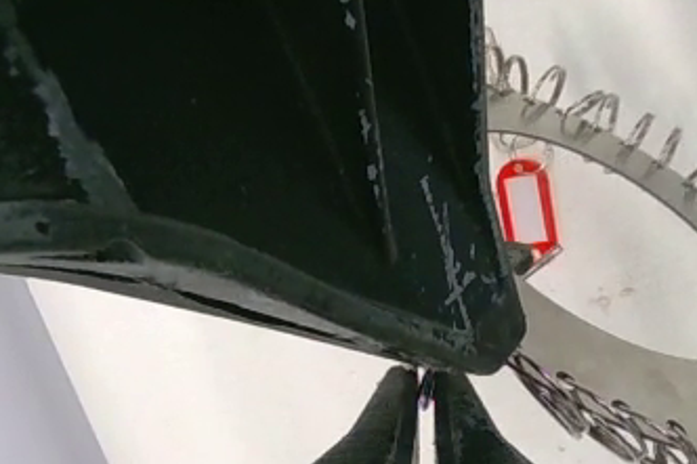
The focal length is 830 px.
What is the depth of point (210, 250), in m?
0.079
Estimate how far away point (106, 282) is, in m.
0.091
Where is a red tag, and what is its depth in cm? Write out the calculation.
Location: (523, 181)
Opposite edges: (520, 161), (532, 246)
Size in the image = √((532 − 520)² + (246 − 161)²) = 86 px
Actual size ≈ 3.9 cm
Distance = focal length × actual size ÷ size in the image = 830 × 3.9 ÷ 86 = 37.6 cm
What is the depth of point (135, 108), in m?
0.078
